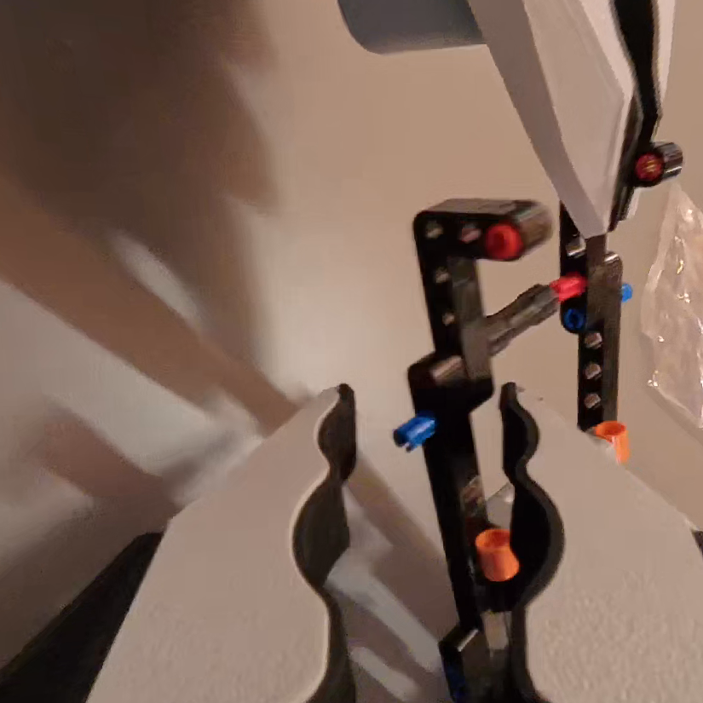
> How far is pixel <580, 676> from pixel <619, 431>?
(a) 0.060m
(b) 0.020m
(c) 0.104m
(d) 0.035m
c
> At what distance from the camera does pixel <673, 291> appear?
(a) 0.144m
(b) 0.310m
b
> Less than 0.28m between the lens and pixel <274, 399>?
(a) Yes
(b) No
a
